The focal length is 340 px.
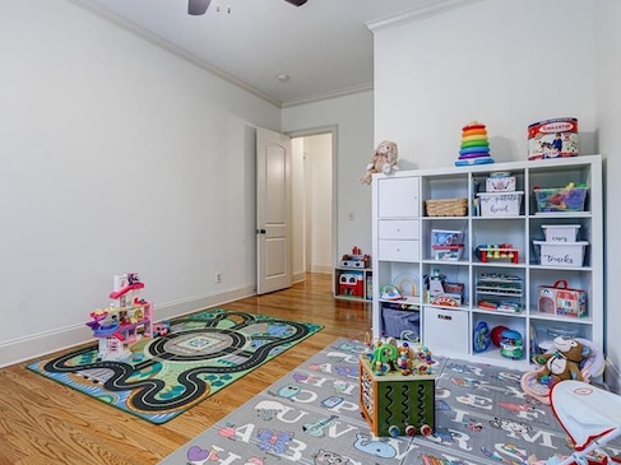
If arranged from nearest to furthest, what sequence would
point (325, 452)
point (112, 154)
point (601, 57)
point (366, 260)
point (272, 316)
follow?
point (325, 452) < point (601, 57) < point (112, 154) < point (272, 316) < point (366, 260)

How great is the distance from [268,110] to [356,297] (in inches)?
110

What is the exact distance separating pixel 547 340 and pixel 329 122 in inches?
134

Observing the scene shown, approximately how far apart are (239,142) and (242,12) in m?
1.61

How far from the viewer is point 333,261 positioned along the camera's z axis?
457cm

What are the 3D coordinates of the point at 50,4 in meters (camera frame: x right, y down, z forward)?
(-1.88, -1.65, 2.31)

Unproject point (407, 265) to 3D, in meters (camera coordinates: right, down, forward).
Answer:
(0.78, 0.27, 2.86)

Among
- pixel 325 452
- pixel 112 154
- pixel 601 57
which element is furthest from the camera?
pixel 112 154

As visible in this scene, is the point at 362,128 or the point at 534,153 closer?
the point at 534,153

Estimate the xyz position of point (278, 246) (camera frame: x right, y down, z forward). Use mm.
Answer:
(-459, 192, 4728)

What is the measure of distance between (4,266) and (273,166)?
10.2 feet

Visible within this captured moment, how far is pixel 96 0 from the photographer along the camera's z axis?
99.2 inches

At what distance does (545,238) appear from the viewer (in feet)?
7.82

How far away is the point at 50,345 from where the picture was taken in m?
2.35

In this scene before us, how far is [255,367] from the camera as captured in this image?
2207 mm

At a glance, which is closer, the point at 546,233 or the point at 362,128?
the point at 546,233

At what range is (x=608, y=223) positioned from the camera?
2.11 meters

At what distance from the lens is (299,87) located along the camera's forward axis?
14.3 feet

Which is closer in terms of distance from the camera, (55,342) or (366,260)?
(55,342)

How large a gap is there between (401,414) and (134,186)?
2.70 m

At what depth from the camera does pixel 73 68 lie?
2.47 metres

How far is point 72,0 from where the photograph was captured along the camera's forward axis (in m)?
2.43

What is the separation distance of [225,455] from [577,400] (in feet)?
4.05
